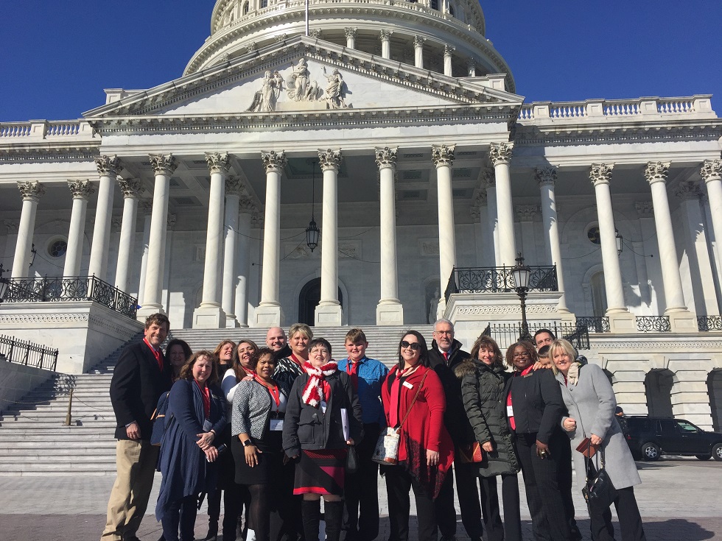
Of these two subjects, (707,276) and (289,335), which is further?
(707,276)

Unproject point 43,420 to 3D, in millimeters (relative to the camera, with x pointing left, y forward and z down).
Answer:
(8680, 15898, 4104)

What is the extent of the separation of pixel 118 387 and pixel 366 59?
24.7 meters

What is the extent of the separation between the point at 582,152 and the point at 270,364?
27431 mm

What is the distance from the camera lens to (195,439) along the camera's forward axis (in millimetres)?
6086

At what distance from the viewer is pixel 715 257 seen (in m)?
30.8

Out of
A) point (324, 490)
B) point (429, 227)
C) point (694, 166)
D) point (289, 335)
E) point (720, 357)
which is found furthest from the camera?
point (429, 227)

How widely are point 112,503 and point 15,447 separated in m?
9.90

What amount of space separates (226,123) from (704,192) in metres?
25.1

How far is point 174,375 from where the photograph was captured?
7.14m

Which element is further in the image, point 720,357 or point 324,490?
point 720,357

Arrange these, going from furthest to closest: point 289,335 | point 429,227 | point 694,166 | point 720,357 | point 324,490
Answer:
point 429,227, point 694,166, point 720,357, point 289,335, point 324,490

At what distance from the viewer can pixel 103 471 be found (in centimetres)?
1327

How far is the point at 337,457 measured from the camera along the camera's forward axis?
6051mm

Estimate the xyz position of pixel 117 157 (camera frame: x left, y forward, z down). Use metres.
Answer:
(11.74, 28.06, -5.47)

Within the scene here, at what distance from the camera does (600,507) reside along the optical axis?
20.2ft

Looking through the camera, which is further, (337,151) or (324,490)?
(337,151)

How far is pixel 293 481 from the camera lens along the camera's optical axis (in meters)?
6.49

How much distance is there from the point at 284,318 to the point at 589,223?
1895 cm

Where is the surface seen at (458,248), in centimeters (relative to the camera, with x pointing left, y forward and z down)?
(-583, 3478, -132)

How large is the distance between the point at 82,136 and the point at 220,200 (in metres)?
10.3

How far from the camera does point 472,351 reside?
7352mm

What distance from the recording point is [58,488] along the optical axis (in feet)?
36.2
